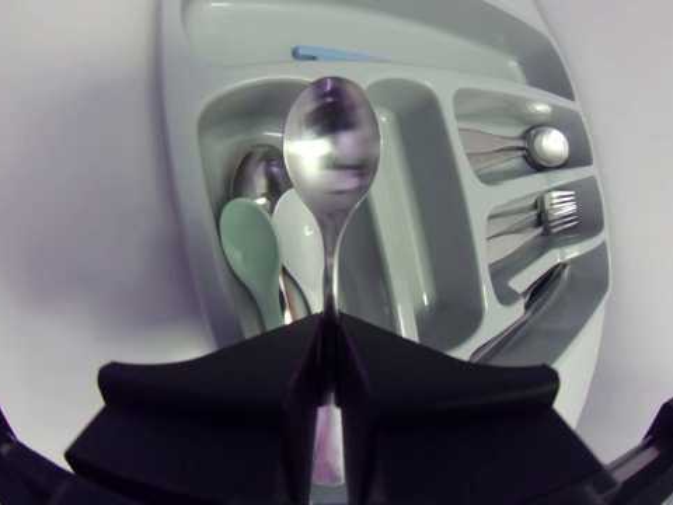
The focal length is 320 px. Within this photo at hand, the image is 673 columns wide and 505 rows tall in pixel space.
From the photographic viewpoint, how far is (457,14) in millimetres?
180

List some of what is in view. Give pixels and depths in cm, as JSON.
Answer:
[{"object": "green spoon", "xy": [253, 246], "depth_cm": 12.7}]

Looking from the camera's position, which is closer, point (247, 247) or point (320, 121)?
point (320, 121)

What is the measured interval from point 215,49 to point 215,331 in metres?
0.131

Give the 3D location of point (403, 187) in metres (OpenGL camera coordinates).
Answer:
(0.034, 0.033, -0.158)

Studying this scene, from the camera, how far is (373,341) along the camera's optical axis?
0.070 metres

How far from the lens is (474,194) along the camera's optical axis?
140 mm

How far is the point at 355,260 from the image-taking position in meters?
0.134

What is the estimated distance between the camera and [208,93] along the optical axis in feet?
0.312

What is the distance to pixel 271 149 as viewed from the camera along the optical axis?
121 millimetres

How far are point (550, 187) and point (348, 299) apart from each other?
0.661 feet

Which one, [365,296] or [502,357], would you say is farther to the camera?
[502,357]

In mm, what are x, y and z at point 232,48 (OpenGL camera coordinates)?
(-53, 102, -130)

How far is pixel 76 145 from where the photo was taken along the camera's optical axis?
98mm

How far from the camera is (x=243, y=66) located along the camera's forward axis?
0.326ft

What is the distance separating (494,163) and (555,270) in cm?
13.8

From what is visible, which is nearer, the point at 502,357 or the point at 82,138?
the point at 82,138

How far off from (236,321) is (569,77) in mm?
365
